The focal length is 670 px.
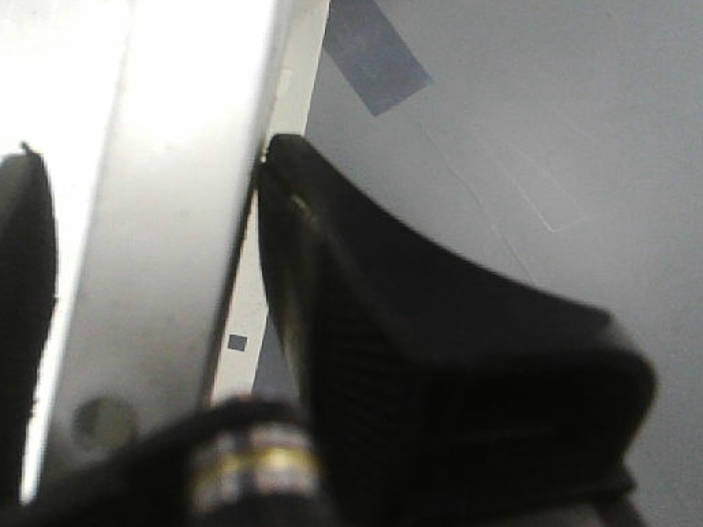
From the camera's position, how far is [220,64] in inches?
3.58

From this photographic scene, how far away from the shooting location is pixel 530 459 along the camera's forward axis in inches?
2.63

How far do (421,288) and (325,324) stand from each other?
0.061ft

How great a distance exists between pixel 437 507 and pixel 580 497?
15 millimetres

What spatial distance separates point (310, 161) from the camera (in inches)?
4.26

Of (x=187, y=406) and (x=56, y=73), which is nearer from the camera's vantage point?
(x=187, y=406)

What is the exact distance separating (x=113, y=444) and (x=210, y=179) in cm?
3.5

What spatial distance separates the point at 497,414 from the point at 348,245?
0.030 m

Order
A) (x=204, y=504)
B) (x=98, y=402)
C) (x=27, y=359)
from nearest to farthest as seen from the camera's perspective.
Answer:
(x=204, y=504) < (x=98, y=402) < (x=27, y=359)

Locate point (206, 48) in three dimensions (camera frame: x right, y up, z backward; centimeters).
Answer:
(-2.0, 2.9, -9.1)

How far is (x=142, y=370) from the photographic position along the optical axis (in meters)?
0.080

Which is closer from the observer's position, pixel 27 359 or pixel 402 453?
pixel 402 453

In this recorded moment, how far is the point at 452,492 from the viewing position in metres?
0.067

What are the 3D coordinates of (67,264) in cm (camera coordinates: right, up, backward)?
(-10.2, 0.0, -24.3)

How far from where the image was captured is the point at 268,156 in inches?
4.43

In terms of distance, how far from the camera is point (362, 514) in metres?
0.077

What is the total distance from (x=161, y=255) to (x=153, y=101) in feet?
0.069

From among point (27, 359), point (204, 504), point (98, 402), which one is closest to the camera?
point (204, 504)

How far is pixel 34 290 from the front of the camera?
10.3cm

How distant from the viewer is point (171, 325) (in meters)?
0.083

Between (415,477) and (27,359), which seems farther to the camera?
(27,359)

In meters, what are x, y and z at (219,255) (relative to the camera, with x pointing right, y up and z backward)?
(-0.017, 0.001, -0.088)

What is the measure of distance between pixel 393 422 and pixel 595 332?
2.1 centimetres
